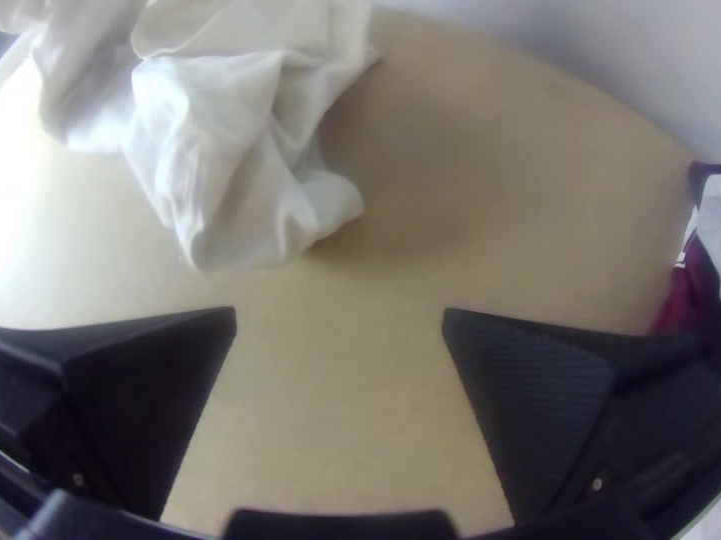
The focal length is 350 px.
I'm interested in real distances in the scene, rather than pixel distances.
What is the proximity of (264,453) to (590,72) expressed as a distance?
534 millimetres

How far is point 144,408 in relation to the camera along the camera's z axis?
0.194 ft

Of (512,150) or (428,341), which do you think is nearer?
(428,341)

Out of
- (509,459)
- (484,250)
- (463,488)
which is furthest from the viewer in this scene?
(484,250)

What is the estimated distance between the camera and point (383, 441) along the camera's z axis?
0.175m

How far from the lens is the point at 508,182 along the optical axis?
0.725 ft

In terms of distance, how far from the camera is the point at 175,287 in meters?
0.202

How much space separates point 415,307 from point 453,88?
0.183 metres

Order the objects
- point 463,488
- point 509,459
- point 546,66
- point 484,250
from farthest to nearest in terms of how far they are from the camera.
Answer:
point 546,66, point 484,250, point 463,488, point 509,459

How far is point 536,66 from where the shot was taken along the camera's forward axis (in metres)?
0.260

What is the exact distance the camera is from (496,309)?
0.642 ft

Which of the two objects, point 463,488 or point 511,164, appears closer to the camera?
point 463,488

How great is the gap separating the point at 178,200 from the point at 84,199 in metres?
0.188

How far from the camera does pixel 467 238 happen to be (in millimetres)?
209

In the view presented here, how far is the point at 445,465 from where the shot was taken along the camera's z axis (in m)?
0.170

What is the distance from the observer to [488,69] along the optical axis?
0.257 m

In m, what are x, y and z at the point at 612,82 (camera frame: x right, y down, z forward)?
(0.346, -0.236, 0.317)

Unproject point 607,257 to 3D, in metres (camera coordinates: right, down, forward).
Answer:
(0.179, -0.003, 0.203)

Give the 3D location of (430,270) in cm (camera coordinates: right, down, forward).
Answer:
(4.2, 0.1, 20.4)

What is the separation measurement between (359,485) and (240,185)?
0.557 ft

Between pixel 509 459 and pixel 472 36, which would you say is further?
pixel 472 36

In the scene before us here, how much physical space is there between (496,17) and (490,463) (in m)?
0.475

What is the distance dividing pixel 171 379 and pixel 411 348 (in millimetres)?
142
